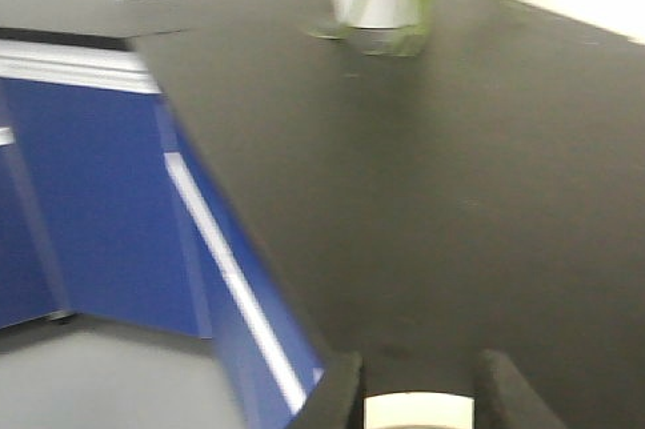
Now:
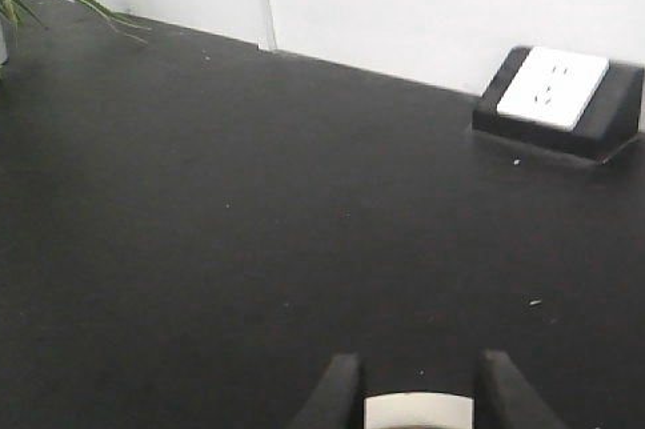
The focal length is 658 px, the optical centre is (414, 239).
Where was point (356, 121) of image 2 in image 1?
out of view
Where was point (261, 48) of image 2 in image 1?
[631, 40]
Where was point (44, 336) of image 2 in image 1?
[519, 229]
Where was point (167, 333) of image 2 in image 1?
[618, 250]
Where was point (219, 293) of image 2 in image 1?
out of view
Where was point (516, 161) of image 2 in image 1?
out of view
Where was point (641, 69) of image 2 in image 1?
out of view
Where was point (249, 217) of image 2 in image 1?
out of view
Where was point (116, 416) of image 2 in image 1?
[596, 296]
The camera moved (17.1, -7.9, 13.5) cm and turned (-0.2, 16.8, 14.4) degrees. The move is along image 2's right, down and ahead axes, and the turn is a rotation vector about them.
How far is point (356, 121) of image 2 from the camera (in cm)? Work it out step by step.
Match in image 1: out of view, so can't triangulate
Depth ≈ 74.1 cm
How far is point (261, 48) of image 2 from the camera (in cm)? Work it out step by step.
Match in image 1: (631, 40)
Lens distortion: small
Without the rotation = (631, 40) rotated by (0.2, -16.8, -14.4) degrees = (379, 23)
Disparity in x = 379 - 261 = 118 px
Pixels from centre = 379 - 414 = -35 px
Depth = (focal length * move right - pixels from centre * move ahead) / disparity = (658 * 17.1 - (-35) * 13.5) / 118 = (11251.8 - (-472.5)) / 118 = 11724.3 / 118 = 99.4 cm
